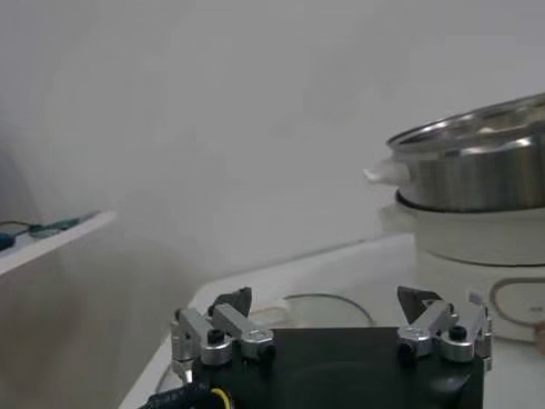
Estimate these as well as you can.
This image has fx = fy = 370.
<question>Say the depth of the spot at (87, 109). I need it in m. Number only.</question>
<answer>0.775</answer>
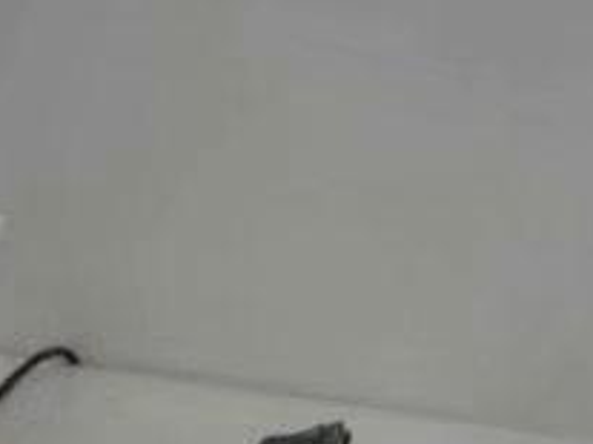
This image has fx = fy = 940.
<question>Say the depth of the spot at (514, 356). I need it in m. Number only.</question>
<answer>0.577</answer>
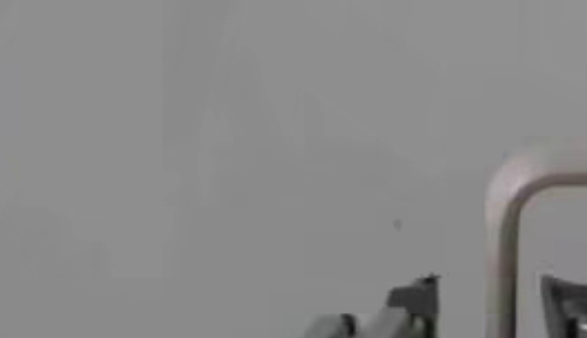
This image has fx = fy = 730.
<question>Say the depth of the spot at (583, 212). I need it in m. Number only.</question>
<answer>0.479</answer>
